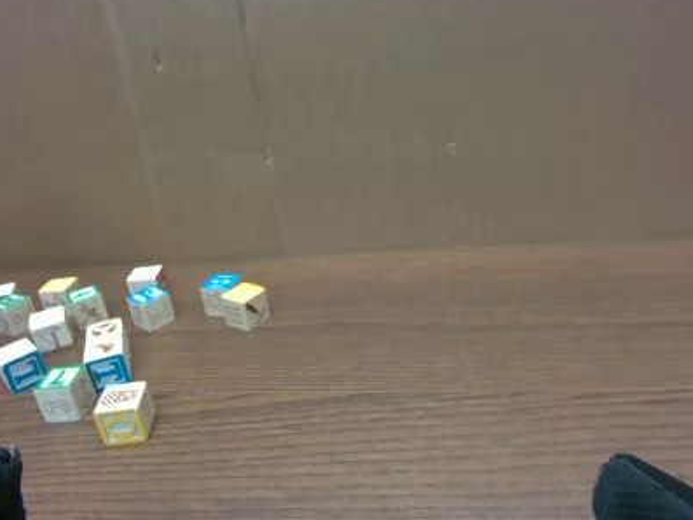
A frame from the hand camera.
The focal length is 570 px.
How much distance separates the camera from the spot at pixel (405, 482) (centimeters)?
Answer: Roughly 32.7 cm
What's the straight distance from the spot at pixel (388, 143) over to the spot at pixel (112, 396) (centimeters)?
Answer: Roughly 36.0 cm
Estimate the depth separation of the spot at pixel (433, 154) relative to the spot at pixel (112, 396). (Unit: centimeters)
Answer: Roughly 20.4 cm
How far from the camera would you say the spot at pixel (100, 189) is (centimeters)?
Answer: Roughly 65.3 cm
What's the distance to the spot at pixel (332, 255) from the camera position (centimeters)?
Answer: Roughly 63.8 cm
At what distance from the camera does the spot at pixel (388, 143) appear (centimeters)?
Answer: Roughly 58.7 cm
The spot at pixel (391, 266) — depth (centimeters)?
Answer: Roughly 59.6 cm
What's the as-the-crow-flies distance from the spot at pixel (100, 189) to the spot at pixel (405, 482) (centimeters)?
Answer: Roughly 50.5 cm
